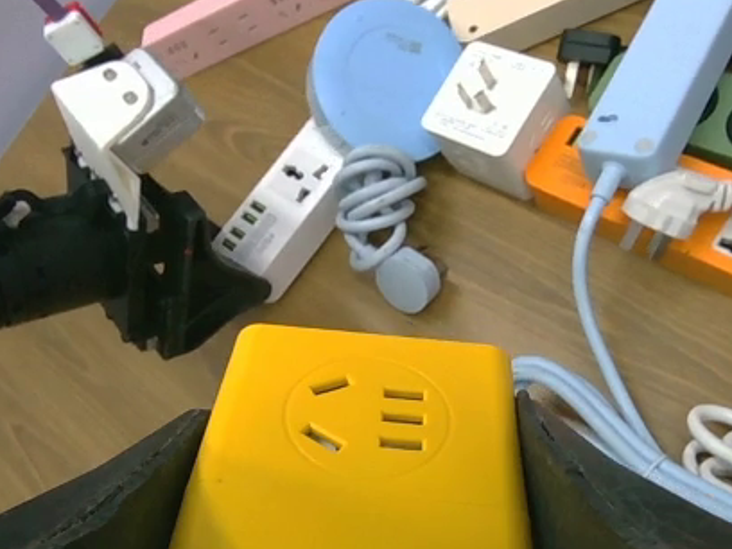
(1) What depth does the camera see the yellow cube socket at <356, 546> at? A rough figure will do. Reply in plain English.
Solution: The camera sees the yellow cube socket at <356, 546> at a depth of 11 cm.
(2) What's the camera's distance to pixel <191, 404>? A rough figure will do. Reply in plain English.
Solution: From the lens, pixel <191, 404> is about 48 cm away.
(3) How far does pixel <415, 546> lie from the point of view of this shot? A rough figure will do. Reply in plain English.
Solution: By my estimate, pixel <415, 546> is 11 cm from the camera.
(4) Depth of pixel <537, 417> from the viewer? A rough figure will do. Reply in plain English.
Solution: From the lens, pixel <537, 417> is about 13 cm away.
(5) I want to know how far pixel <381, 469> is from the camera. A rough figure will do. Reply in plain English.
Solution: From where the picture was taken, pixel <381, 469> is about 12 cm away.
